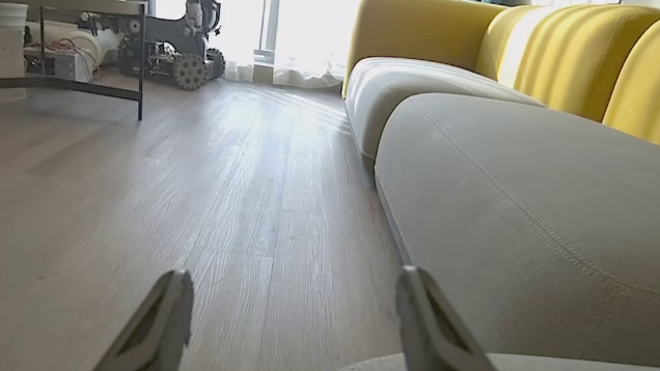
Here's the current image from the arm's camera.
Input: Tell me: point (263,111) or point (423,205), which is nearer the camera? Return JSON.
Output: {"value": "point (423,205)"}
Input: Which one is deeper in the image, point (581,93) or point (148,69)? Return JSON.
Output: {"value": "point (148,69)"}
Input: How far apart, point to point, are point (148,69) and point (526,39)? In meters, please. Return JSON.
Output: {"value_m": 2.22}
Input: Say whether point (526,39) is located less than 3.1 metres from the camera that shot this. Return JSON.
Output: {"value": true}
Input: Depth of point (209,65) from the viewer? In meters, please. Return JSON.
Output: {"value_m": 3.36}
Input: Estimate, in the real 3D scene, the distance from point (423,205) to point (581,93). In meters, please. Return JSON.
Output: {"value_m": 0.95}
